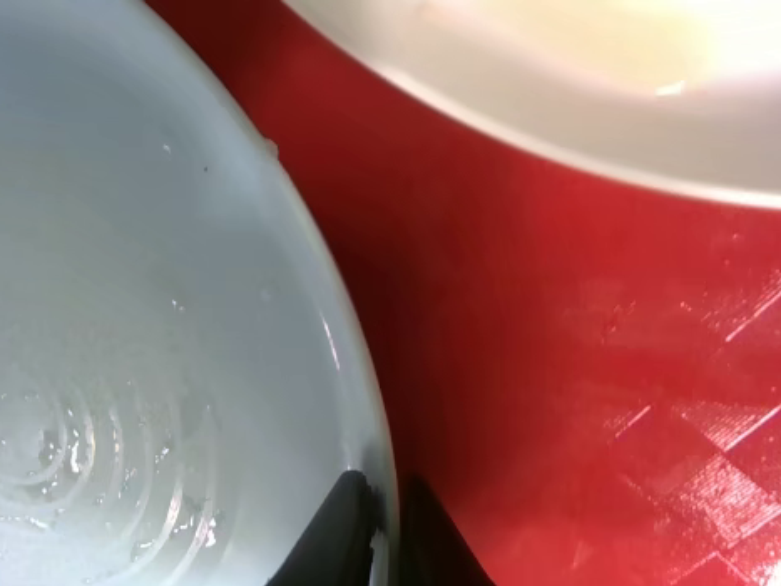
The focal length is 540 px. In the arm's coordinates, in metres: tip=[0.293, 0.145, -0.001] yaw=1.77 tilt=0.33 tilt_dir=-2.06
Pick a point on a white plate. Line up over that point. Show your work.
White plate: at (112, 452)
Where the gripper would land: (380, 498)
Error right in the picture ≈ -0.056 m
Error up in the picture ≈ 0.000 m
Picture right, in the arm's axes = (cos(yaw), sin(yaw)) = (cos(1.77), sin(1.77)) = (-0.198, 0.980)
Picture up, in the arm's axes = (-sin(yaw), cos(yaw)) = (-0.980, -0.198)
Move = error right × picture right + error up × picture up = -0.056 × (-0.198, 0.980) + 0.000 × (-0.980, -0.198) = (0.011, -0.055) m
New position = tip + move = (0.293, 0.145) + (0.011, -0.055) = (0.304, 0.090) m
Length of the move = √(0.011² + (-0.055)²) = 0.056 m
Lined up before the move (within 0.02 m)? 0.056 ≥ 0.02, so no
